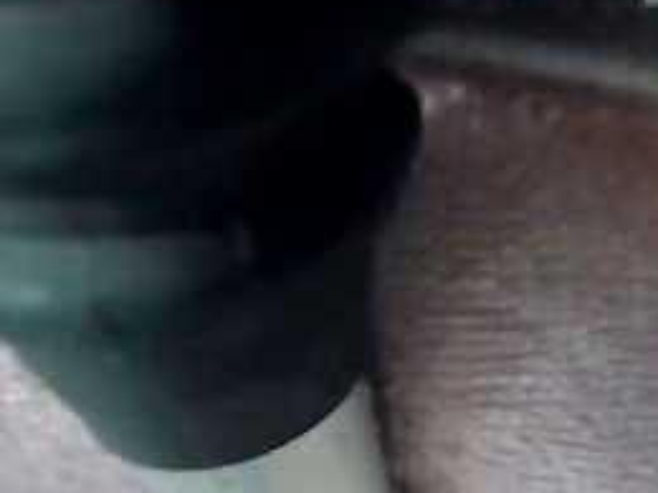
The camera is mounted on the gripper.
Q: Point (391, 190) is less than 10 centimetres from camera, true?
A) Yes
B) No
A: A
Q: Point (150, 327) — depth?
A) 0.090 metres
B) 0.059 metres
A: B
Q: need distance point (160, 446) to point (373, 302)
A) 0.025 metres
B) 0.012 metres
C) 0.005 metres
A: A
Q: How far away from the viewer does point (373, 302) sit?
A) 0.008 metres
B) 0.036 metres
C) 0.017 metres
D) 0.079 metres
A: D
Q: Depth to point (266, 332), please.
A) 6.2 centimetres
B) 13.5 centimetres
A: A
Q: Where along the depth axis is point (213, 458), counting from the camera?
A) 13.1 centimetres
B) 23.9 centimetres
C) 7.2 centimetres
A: C
